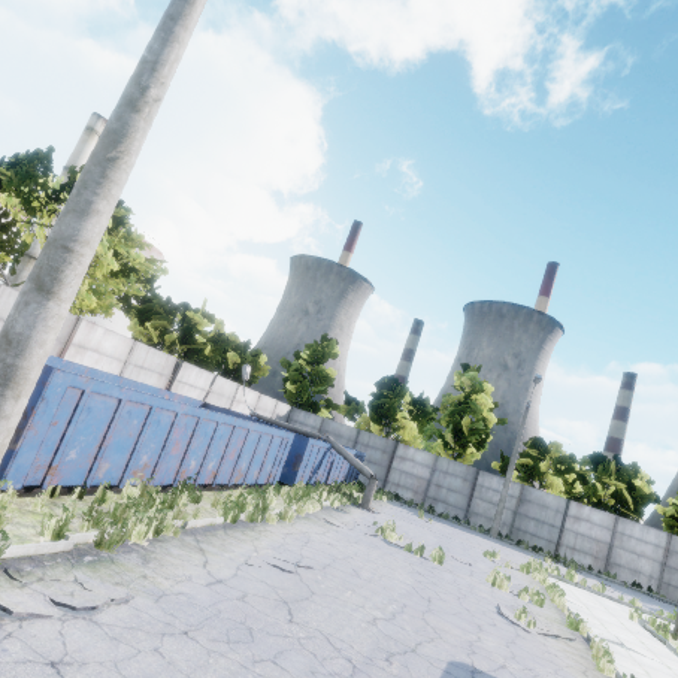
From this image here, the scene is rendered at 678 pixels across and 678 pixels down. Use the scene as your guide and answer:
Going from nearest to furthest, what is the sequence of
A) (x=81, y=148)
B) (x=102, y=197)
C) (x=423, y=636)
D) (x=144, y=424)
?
(x=102, y=197)
(x=423, y=636)
(x=144, y=424)
(x=81, y=148)

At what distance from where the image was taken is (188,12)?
5.32 meters

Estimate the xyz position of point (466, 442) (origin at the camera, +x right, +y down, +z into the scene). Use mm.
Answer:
(8974, 7338, 32761)

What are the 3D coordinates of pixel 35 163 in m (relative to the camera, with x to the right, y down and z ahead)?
(-11.76, -6.76, 19.32)

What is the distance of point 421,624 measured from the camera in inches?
343

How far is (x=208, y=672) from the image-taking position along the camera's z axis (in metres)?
5.03

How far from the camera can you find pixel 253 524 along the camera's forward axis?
1205 cm

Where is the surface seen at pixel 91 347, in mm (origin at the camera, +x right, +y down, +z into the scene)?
(-8957, 363, 17822)

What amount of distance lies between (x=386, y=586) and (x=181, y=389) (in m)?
15.5

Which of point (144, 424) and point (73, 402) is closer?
point (73, 402)

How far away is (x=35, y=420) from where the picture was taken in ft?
26.8

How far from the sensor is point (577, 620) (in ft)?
42.9

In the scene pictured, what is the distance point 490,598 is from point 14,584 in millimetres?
11441

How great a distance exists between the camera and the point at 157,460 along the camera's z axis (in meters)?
11.5

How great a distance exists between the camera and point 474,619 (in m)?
10.2

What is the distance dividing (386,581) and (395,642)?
3505mm

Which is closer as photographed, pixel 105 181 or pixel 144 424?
pixel 105 181

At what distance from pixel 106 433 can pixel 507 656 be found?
8.77m

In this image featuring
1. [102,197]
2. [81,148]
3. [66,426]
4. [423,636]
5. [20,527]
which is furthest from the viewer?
[81,148]

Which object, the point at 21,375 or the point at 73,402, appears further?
the point at 73,402

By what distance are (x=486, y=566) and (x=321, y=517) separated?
21.9ft

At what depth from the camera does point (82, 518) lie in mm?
8125

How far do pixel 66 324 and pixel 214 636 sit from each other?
13664 millimetres
